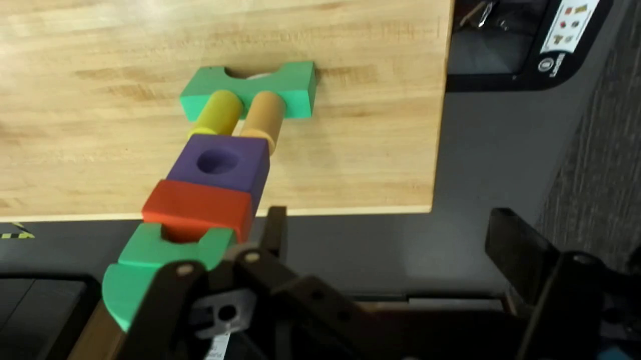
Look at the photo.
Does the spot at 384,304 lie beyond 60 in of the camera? Yep.
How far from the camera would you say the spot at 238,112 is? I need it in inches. ~16.1 in.
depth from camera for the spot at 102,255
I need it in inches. ~109.9 in.
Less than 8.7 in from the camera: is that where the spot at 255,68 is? Nope.
